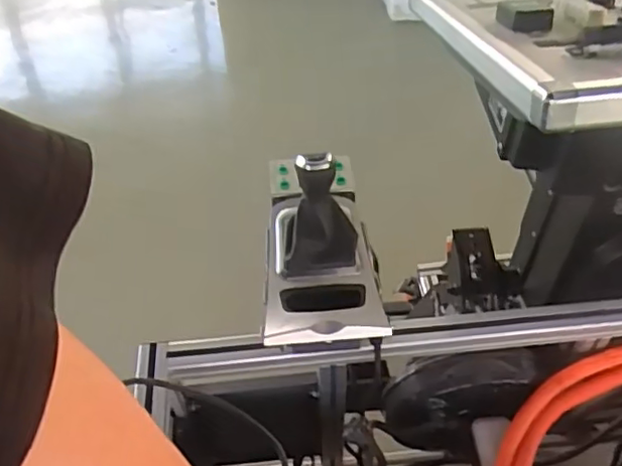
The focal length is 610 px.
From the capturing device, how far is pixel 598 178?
961mm

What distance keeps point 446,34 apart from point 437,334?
0.487m

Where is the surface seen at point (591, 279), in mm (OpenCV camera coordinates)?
(523, 86, 1132)

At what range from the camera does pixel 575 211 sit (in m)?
1.029

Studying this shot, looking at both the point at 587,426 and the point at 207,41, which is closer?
the point at 587,426

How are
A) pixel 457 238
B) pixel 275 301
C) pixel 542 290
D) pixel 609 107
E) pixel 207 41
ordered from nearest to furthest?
1. pixel 609 107
2. pixel 275 301
3. pixel 457 238
4. pixel 542 290
5. pixel 207 41

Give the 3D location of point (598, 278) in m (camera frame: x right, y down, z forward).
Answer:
(0.534, 0.084, 1.127)

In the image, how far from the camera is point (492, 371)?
2.865 ft

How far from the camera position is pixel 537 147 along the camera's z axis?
93.9 cm

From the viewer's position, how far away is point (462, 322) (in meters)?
0.854

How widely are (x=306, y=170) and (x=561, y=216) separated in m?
0.577

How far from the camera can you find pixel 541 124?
2.188 feet

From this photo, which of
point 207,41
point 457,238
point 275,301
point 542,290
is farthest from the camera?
point 207,41

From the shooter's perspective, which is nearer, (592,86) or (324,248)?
(592,86)

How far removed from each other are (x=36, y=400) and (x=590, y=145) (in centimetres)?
88.2

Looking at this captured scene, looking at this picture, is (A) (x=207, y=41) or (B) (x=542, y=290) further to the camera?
(A) (x=207, y=41)

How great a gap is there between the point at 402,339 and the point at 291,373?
0.180m

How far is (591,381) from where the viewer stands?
0.865 m

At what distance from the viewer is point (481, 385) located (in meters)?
0.854

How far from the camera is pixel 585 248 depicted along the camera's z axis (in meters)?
1.084

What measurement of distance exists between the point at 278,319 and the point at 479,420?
344 mm

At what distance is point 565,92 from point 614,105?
5.6 cm

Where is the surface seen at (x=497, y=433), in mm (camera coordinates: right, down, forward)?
(255, 274, 836)
